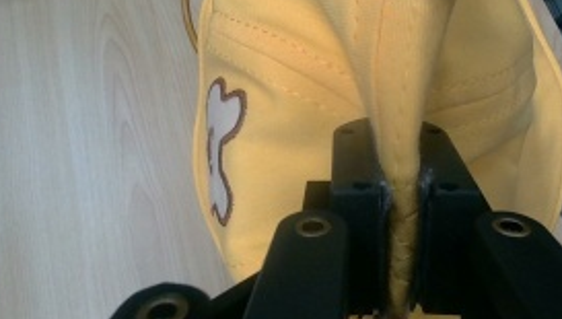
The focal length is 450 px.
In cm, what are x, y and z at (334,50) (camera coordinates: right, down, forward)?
(1.5, -3.0, 12.3)

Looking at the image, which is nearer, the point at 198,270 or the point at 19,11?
the point at 198,270

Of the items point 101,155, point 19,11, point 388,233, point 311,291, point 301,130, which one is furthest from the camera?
point 19,11

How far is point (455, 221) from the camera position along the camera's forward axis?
0.076m

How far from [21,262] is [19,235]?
21mm

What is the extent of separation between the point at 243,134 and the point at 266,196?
2.1cm

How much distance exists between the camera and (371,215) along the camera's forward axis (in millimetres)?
78

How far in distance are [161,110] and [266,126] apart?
303mm

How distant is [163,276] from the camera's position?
1.252ft

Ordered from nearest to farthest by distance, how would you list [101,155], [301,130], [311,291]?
[311,291] < [301,130] < [101,155]

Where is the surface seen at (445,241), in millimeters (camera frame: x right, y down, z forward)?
(29, 15, 77)

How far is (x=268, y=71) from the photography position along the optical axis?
14.0cm

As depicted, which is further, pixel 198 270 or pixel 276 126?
pixel 198 270

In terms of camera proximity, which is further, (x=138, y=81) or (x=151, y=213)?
(x=138, y=81)

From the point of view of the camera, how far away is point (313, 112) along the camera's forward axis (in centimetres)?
13.4

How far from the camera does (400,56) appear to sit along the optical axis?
8.6 centimetres

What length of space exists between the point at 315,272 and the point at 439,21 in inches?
2.13

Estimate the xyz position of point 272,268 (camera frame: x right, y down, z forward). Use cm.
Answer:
(-0.1, 1.5, 6.5)

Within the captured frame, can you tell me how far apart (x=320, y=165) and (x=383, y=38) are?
0.059 m

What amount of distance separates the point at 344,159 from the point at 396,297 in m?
0.029

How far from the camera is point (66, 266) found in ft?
1.254

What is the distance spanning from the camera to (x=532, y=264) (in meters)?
0.060

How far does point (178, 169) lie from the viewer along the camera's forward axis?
408mm
